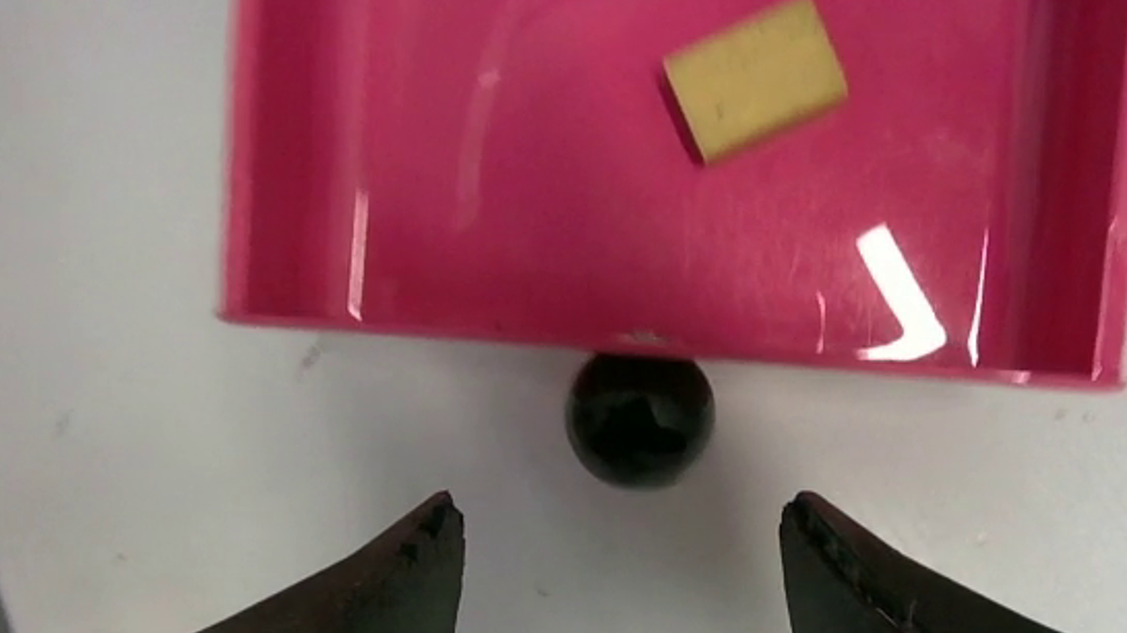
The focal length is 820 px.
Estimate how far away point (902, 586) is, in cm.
9.7
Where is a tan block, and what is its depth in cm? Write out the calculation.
Position in the image: (759, 77)
Endpoints: (683, 111), (830, 44)
Size in the image = sqrt((830 - 683)^2 + (111 - 44)^2) = 162 px
True size: about 3.2 cm
Distance from the camera = focal length * true size / size in the image = 820 * 3.2 / 162 = 16.2 cm
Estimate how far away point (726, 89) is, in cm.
16.4
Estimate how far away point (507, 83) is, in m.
0.17
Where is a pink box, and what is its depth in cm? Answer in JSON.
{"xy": [462, 162], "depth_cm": 17.4}
